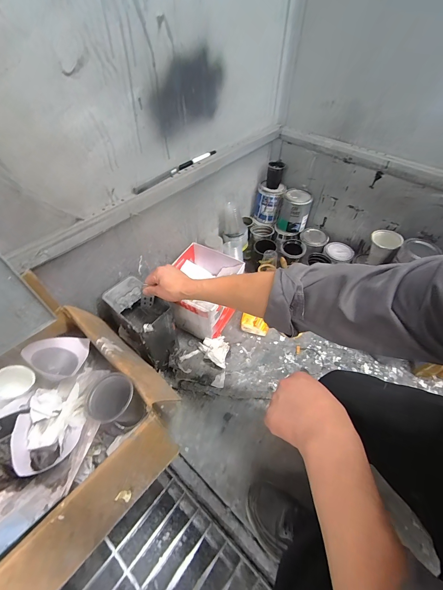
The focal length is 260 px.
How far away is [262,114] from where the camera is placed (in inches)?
42.24

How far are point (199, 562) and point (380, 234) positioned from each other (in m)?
1.13

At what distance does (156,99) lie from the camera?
569 millimetres

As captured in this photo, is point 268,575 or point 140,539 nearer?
point 268,575

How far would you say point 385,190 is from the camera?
831 mm

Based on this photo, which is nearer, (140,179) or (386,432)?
(386,432)

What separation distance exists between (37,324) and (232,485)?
0.58 metres

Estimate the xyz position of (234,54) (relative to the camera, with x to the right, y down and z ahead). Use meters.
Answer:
(0.044, -0.845, 0.915)

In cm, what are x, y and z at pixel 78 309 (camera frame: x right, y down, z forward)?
(-35.0, 3.7, 63.6)

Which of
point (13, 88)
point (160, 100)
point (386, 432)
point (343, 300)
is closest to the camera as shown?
point (343, 300)

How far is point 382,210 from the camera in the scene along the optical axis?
879mm

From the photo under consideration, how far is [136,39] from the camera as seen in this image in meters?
0.48

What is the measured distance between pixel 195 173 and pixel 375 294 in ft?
1.95

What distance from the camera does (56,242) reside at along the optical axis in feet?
1.70

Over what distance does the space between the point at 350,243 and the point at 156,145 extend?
796mm

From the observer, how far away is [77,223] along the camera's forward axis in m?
0.54

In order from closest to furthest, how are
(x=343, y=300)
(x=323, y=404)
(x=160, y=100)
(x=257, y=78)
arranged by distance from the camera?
1. (x=323, y=404)
2. (x=343, y=300)
3. (x=160, y=100)
4. (x=257, y=78)

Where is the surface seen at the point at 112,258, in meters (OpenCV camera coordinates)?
(-0.289, -0.095, 0.687)

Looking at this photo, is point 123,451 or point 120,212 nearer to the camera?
point 123,451

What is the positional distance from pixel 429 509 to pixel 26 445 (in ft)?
2.26

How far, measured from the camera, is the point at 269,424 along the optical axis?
323mm

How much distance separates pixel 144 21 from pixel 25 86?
0.25 meters

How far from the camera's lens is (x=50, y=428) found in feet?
1.60
